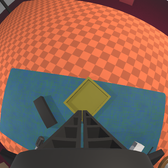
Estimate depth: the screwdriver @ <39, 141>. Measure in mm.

243 millimetres.

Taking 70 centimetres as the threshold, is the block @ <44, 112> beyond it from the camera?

No.

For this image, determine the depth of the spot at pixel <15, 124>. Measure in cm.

28.0 centimetres.

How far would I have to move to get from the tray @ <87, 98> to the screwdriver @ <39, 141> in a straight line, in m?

0.212 metres.

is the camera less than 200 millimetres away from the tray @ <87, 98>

No.

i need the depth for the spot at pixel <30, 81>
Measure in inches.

12.3 inches.

